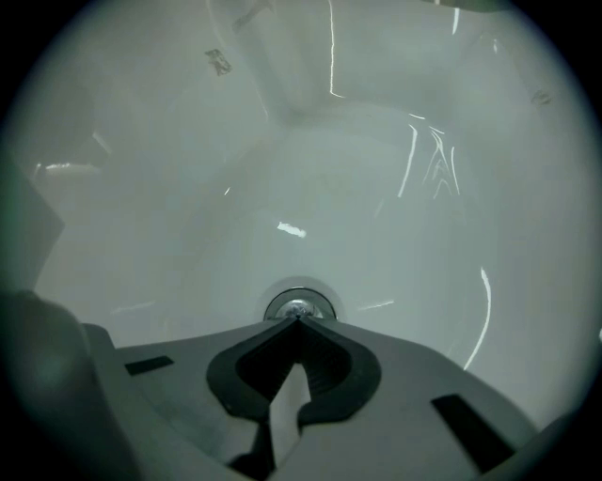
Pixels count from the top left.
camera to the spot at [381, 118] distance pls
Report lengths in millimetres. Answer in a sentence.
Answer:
In this image, the depth of the spot at [381, 118] is roughly 318 millimetres.
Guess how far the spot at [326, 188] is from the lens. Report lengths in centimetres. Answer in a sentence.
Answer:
Along the camera's viewing axis, the spot at [326, 188] is 28 centimetres out.
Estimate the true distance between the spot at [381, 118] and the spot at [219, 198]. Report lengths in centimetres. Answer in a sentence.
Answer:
distance from the spot at [381, 118] to the spot at [219, 198] is roughly 51 centimetres
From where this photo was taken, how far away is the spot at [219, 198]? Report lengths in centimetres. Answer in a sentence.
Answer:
The spot at [219, 198] appears at a camera distance of 29 centimetres.
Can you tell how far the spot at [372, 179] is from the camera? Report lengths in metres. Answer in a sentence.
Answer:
The spot at [372, 179] lies at roughly 0.28 metres from the camera.
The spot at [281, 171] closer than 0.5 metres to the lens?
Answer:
yes
